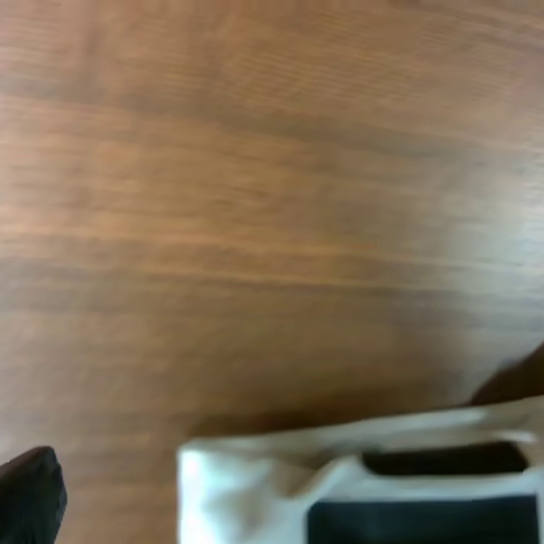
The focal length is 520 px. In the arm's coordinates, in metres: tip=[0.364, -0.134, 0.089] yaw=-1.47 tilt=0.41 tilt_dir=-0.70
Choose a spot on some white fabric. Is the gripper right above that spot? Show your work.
White fabric: at (255, 480)
Where the gripper would land: (233, 336)
Gap right in the picture ≈ 0.006 m
Gap up in the picture ≈ -0.051 m
Picture right, in the arm's axes = (cos(yaw), sin(yaw)) = (cos(-1.47), sin(-1.47)) = (0.101, -0.995)
Picture up, in the arm's axes = (-sin(yaw), cos(yaw)) = (0.995, 0.101)
Move = gap right × picture right + gap up × picture up = 0.006 × (0.101, -0.995) + (-0.051) × (0.995, 0.101) = (-0.050, -0.011) m
Target = tip + move = (0.364, -0.134) + (-0.050, -0.011) = (0.314, -0.145) m
Distance to move = √((-0.050)² + (-0.011)²) = 0.051 m
Lined up (within 0.02 m)? 0.051 ≥ 0.02, so no
